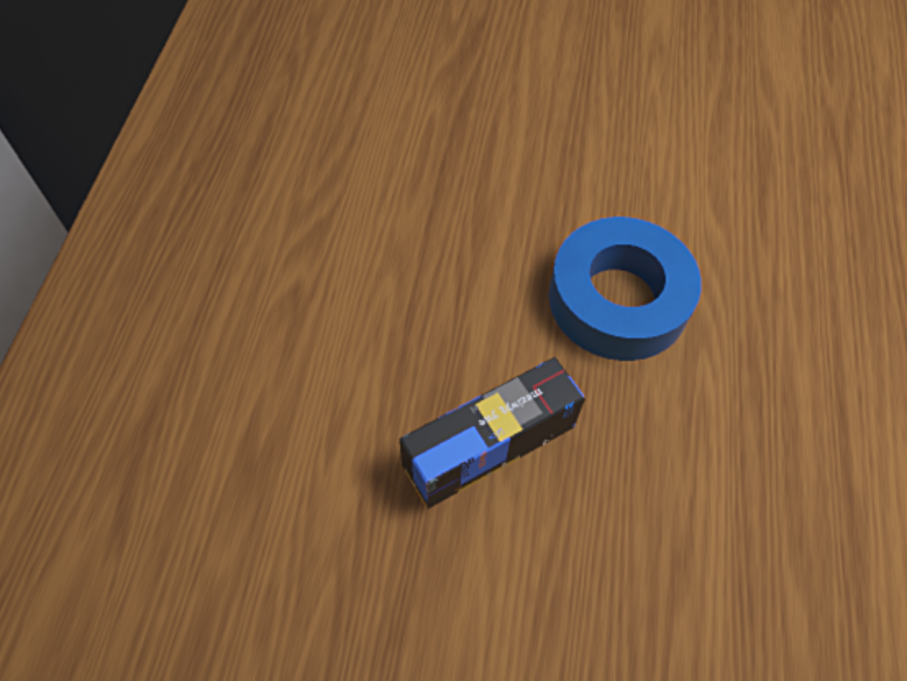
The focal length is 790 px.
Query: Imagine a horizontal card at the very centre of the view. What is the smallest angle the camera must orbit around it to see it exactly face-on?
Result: Approximately 30°.
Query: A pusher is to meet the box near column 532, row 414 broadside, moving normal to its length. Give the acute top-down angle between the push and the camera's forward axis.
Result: Approximately 30°.
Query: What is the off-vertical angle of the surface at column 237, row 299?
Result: Approximately 90°.
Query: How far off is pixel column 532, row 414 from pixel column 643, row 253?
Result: Approximately 10 centimeters.
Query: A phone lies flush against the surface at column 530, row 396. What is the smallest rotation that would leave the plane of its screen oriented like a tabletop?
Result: Approximately 0°.
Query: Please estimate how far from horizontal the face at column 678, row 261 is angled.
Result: Approximately 0°.
